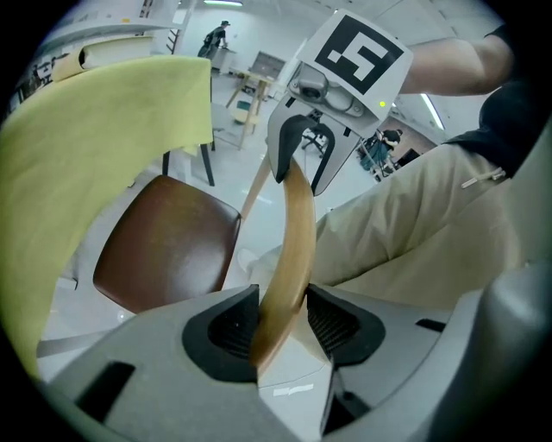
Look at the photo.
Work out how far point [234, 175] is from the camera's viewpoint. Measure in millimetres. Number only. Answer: 1129
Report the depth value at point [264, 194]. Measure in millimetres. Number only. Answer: 1222
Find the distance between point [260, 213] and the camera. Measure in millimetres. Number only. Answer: 1106
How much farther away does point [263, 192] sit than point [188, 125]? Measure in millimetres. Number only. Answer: 920
